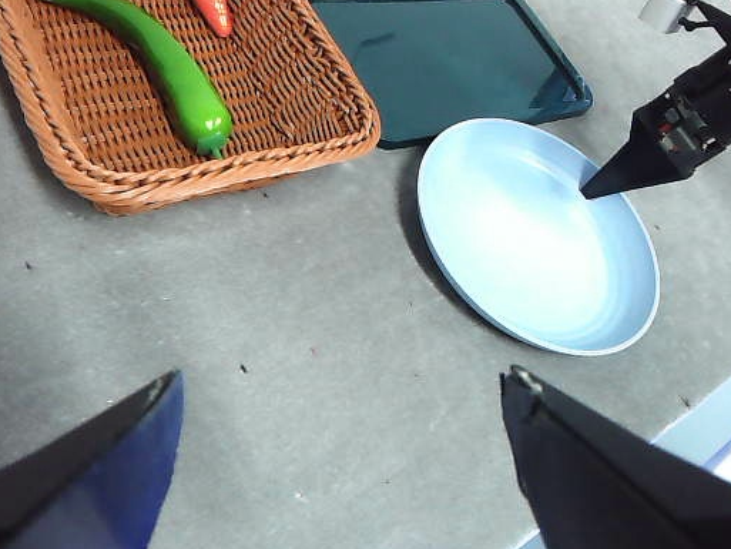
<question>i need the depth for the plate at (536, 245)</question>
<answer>The camera is 48.7 centimetres from the plate at (536, 245).</answer>
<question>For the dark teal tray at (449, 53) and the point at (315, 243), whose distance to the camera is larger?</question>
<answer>The farther one is the dark teal tray at (449, 53).</answer>
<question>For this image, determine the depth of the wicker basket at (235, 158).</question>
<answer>Somewhere near 33.2 centimetres.</answer>
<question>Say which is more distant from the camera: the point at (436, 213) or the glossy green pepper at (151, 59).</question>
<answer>The point at (436, 213), I'd say.</answer>
